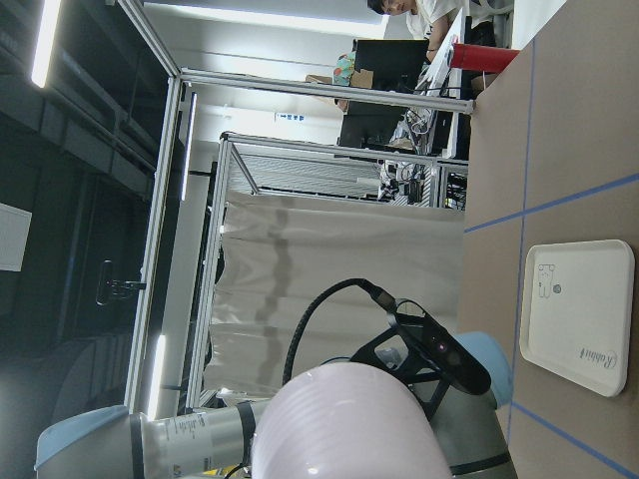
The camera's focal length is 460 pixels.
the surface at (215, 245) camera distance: 194.1 centimeters
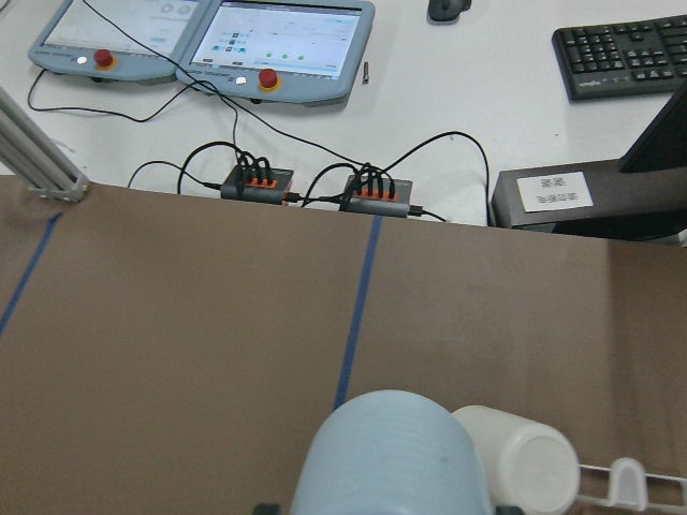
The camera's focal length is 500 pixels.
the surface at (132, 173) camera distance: 77.5 centimeters
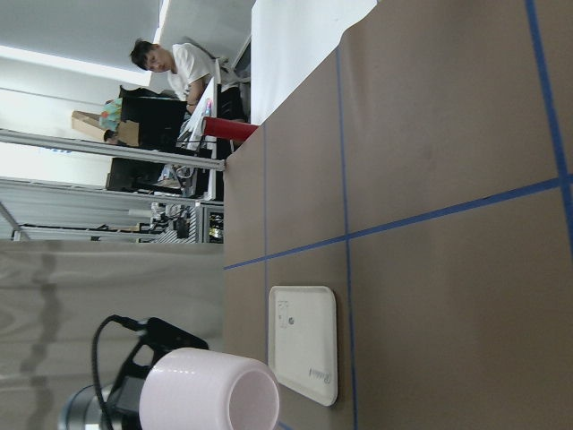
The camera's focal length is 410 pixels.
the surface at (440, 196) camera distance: 56.9 centimeters
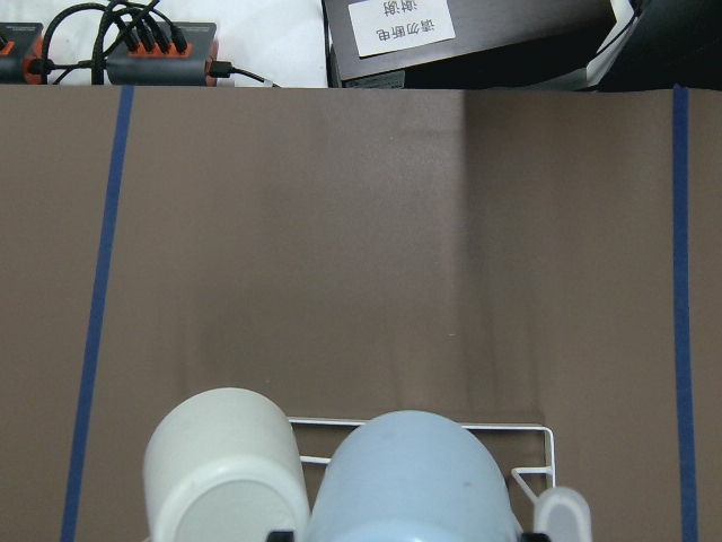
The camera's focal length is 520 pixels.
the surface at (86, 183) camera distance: 38.4 centimeters
